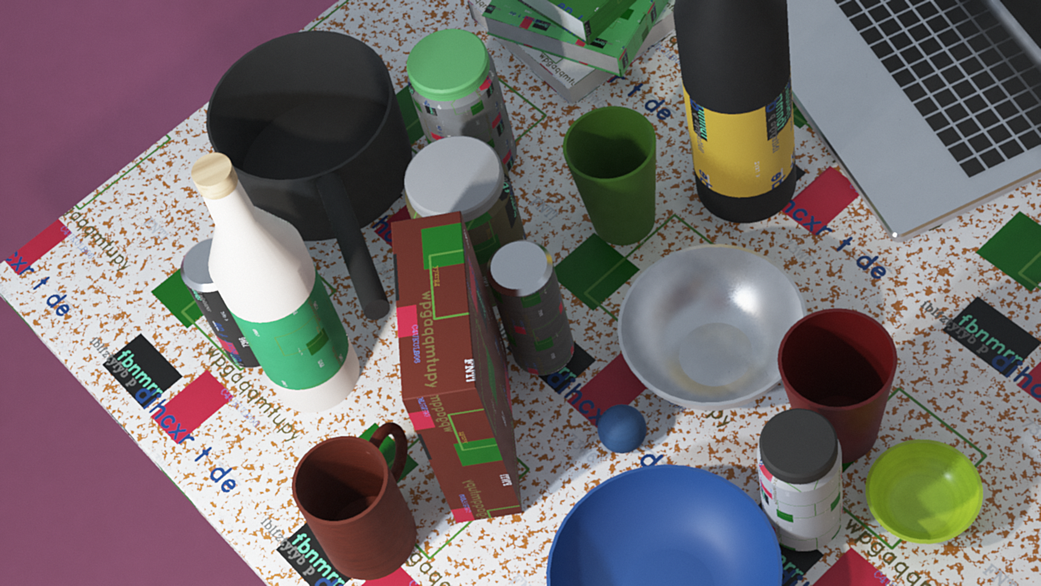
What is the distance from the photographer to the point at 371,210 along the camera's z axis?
5.284 ft

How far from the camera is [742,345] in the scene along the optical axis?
58.64 inches

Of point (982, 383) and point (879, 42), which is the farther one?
point (879, 42)

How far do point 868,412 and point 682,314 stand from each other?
0.729 feet

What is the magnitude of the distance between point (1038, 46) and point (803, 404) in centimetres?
46.1

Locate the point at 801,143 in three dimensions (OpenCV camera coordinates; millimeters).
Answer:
(250, -133, 1594)

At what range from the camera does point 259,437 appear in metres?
1.521

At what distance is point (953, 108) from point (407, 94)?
0.503 metres

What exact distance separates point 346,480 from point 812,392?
1.247 feet

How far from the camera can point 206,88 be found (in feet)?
8.928

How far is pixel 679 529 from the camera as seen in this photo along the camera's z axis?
55.39 inches

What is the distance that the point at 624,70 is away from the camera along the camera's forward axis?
1.631 meters

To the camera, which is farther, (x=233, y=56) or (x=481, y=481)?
(x=233, y=56)

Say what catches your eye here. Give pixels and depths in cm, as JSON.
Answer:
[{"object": "bottle", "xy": [275, 294], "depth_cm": 137.5}, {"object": "mug", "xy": [349, 491], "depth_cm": 145.4}]

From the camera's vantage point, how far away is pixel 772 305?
4.867 ft

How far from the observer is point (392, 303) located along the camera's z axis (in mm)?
1573

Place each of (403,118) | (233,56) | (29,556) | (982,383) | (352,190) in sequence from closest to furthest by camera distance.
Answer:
1. (982,383)
2. (352,190)
3. (403,118)
4. (29,556)
5. (233,56)

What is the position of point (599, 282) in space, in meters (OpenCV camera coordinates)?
(0.068, -0.009, 1.549)
